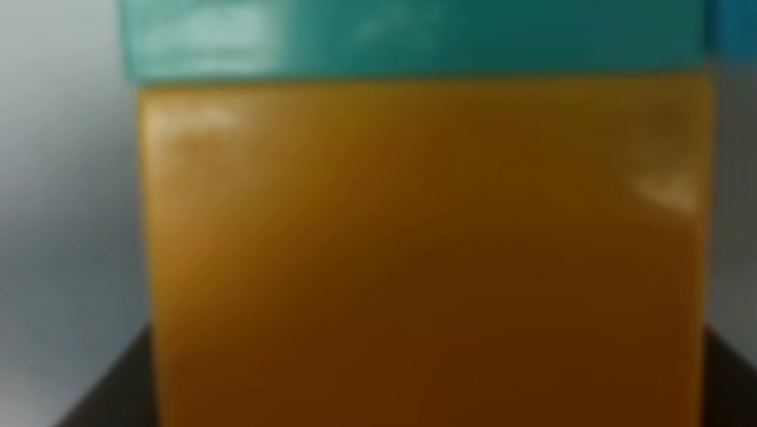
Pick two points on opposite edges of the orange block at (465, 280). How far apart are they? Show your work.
True size ≈ 4.5 cm
Edges: (152, 280), (703, 280)
Size in the image = 703 - 152 = 551 px
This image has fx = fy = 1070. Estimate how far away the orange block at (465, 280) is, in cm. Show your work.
Depth = focal length · true size / size in the image = 1070 · 4.5 / 551 = 8.7 cm
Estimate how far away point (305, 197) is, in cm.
8.6
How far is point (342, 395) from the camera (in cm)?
8.9
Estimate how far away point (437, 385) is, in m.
0.089
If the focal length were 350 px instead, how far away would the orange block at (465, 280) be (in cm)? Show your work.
Depth = focal length · true size / size in the image = 350 · 4.5 / 551 = 2.9 cm
